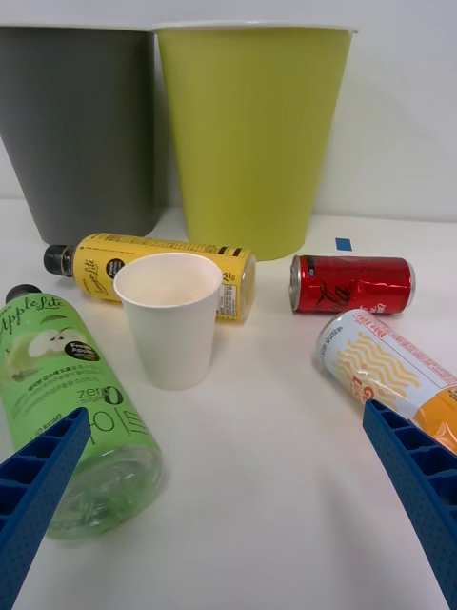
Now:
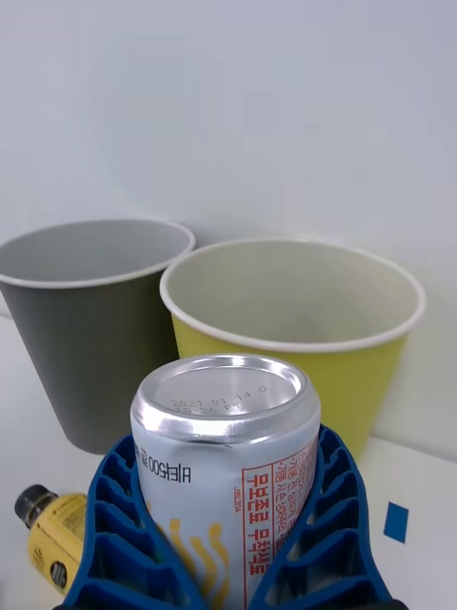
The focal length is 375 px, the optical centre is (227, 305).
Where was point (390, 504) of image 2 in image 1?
[336, 239]
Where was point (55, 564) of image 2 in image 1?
[110, 262]
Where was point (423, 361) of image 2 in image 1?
[345, 131]
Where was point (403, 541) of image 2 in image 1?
[350, 250]
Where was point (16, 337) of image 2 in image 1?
out of view
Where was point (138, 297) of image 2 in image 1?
[129, 55]
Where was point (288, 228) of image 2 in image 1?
[233, 20]
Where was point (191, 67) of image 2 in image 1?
out of view
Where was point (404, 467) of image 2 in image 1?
[339, 224]
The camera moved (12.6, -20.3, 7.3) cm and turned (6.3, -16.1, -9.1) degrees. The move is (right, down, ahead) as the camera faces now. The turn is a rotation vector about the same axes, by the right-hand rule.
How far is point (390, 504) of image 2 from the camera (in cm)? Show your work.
Match in image 1: (336, 239)
Lens distortion: small
Corrected for the turn = (336, 239) rotated by (-6.3, 16.1, 9.1) degrees = (469, 304)
Parallax in y = 304 − 504 = -200 px
Pixels from centre = 304 − 305 = -1 px
Depth = (focal length × move down − pixels from centre × move ahead) ÷ parallax = (375 × (-20.3) − (-1) × 7.3) ÷ (-200) = (-7612.5 − (-7.3)) ÷ (-200) = -7605.2 ÷ (-200) = 38.0 cm
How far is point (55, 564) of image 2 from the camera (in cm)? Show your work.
Match in image 1: (110, 262)
Lens distortion: small
Corrected for the turn = (110, 262) rotated by (-6.3, 16.1, 9.1) degrees = (224, 296)
Parallax in y = 296 − 564 = -268 px
Pixels from centre = 296 − 305 = -9 px
Depth = (focal length × move down − pixels from centre × move ahead) ÷ parallax = (375 × (-20.3) − (-9) × 7.3) ÷ (-268) = (-7612.5 − (-65.7)) ÷ (-268) = -7546.8 ÷ (-268) = 28.2 cm
